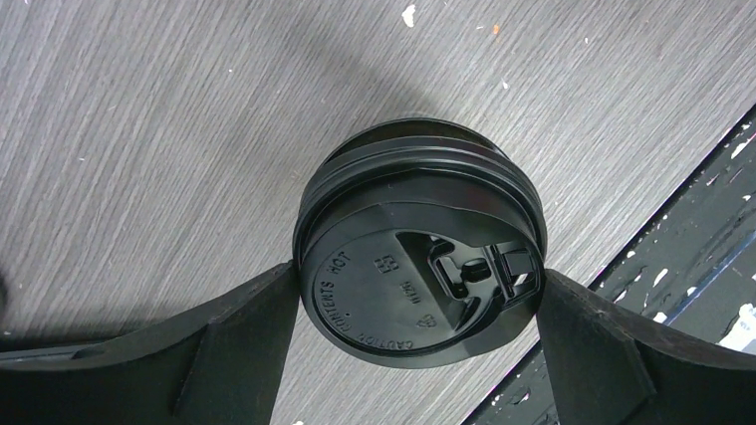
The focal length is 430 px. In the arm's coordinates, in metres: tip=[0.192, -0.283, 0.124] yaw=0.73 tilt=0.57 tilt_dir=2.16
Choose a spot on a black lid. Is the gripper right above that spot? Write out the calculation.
Black lid: at (420, 233)
Spot straight below the gripper: (414, 271)
Offset right in the picture ≈ 0.000 m
Offset up in the picture ≈ 0.021 m
Picture right, in the arm's axes = (cos(yaw), sin(yaw)) = (cos(0.73), sin(0.73)) = (0.745, 0.667)
Picture up, in the arm's axes = (-sin(yaw), cos(yaw)) = (-0.667, 0.745)
Move = offset right * picture right + offset up * picture up = 0.000 * (0.745, 0.667) + 0.021 * (-0.667, 0.745) = (-0.014, 0.016) m
Target = tip + move = (0.192, -0.283) + (-0.014, 0.016) = (0.178, -0.267) m
Distance to move = sqrt((-0.014)^2 + 0.016^2) = 0.021 m
Lined up (within 0.02 m)? 0.021 >= 0.02, so no
